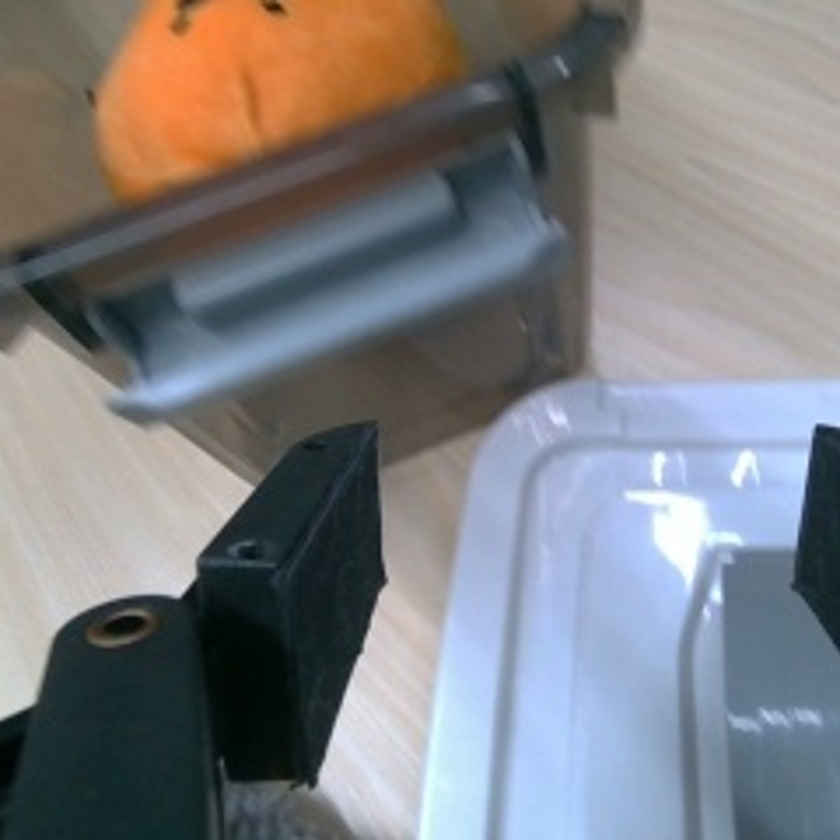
If motion from the grey handle at column 453, row 236's position to the orange plush toy at column 236, row 75's position continued one more equal step, would it end up to the right or left of the orange plush toy at column 236, row 75? Answer: left
Scanning the image right to left, which of the grey handle at column 453, row 236 or the orange plush toy at column 236, row 75 would the arm reach last? Answer: the orange plush toy
